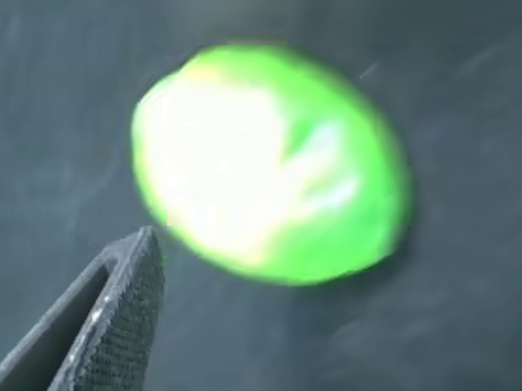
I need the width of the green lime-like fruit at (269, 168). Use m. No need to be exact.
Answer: 0.09 metres
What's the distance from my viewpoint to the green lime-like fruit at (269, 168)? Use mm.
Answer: 160 millimetres
